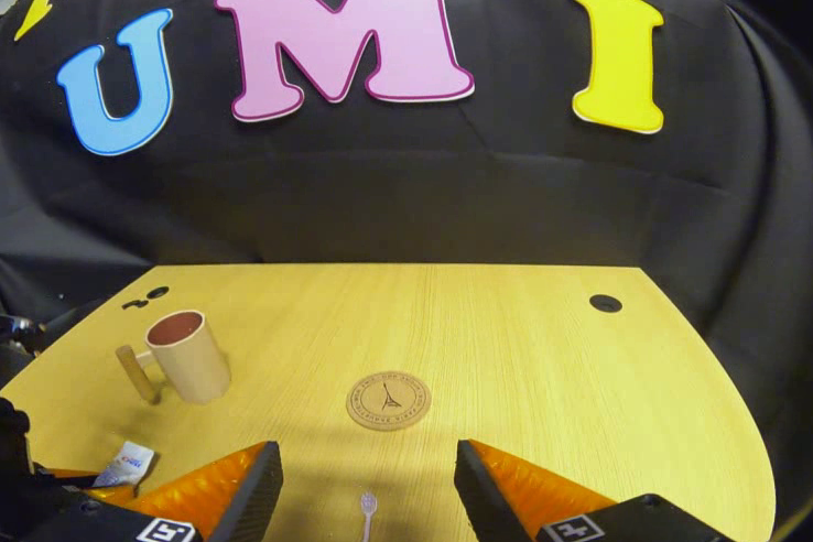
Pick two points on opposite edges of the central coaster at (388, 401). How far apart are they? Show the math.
Physical span ≈ 8.4 cm
Opposite edges: (347, 401), (430, 401)
Span in pixels = 430 − 347 = 83 px
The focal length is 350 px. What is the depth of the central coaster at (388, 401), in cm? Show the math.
Depth = focal length × physical span ÷ span in pixels = 350 × 8.4 ÷ 83 = 35.4 cm
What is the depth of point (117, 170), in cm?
56.9
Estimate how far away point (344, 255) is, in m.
0.647
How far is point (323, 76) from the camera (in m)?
0.423
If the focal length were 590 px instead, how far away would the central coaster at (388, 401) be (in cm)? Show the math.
Depth = focal length × physical span ÷ span in pixels = 590 × 8.4 ÷ 83 = 59.7 cm
